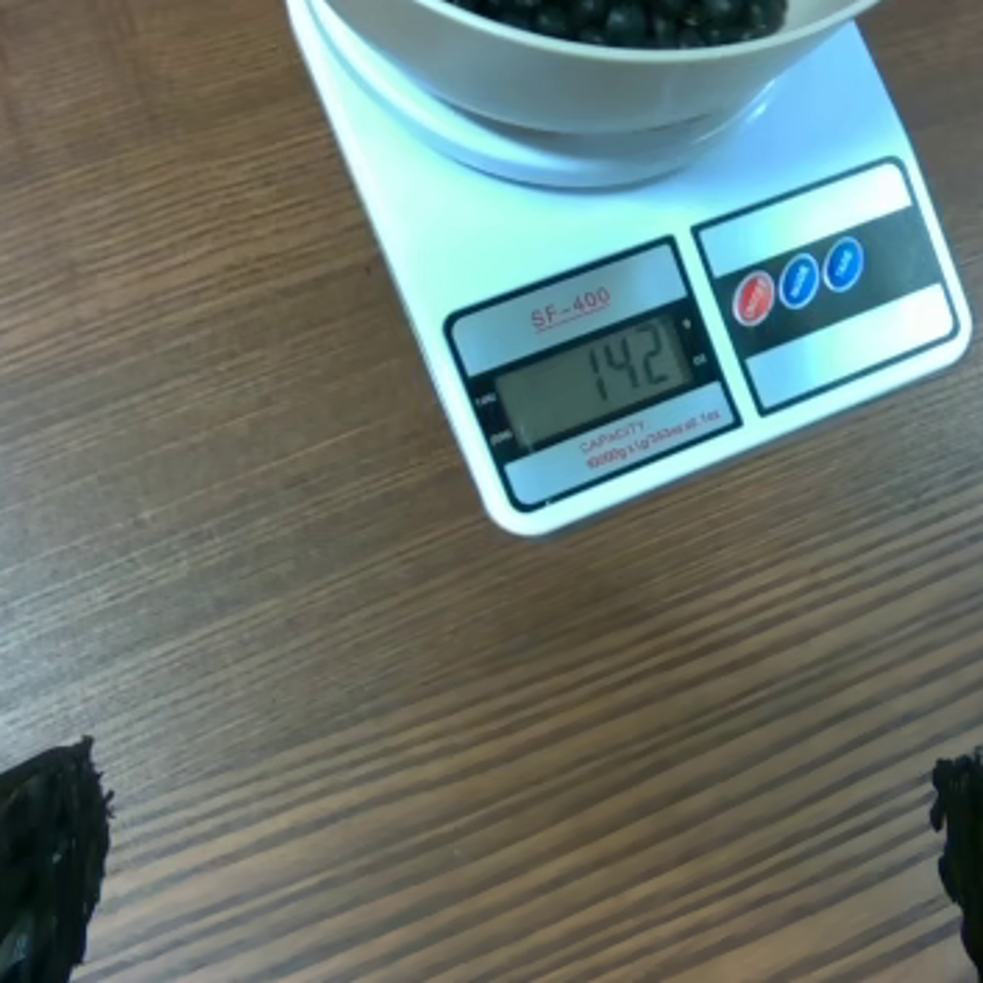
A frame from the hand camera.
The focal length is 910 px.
**What's the planar correction from the current tool axis to the scale seen at <419, 246>? Answer in millimeters. Answer in a sentence.**
Translate 32 mm left and 25 mm up.

**Distance of the scale seen at <419, 246> from the lens? Answer in millimeters. Answer in a sentence.**
It's 234 mm away.

